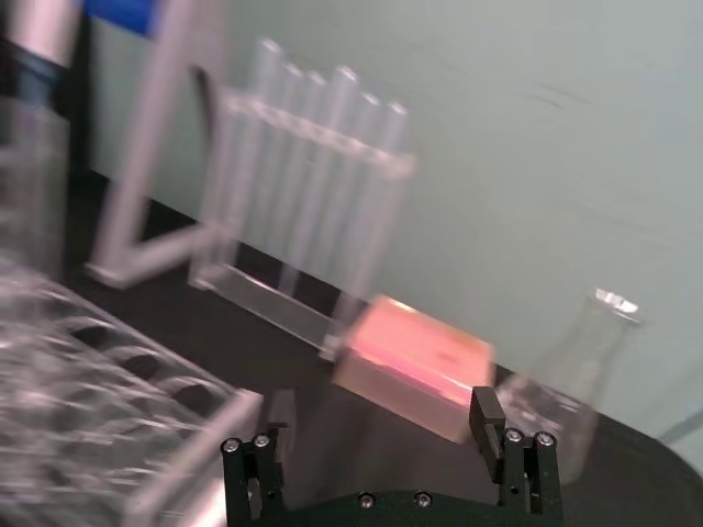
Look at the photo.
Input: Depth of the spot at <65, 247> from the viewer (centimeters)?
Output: From the viewpoint of this photo, the spot at <65, 247> is 44.0cm away.
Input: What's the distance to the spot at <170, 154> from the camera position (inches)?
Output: In camera coordinates, the spot at <170, 154> has a depth of 35.4in.
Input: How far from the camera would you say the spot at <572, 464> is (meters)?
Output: The range from the camera to the spot at <572, 464> is 0.338m.
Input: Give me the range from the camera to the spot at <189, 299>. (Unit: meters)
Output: The spot at <189, 299> is at a depth of 0.409m.
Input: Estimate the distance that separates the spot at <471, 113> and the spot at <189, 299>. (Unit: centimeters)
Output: The distance of the spot at <471, 113> from the spot at <189, 299> is about 49.9cm.
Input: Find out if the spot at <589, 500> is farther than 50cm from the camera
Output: No.
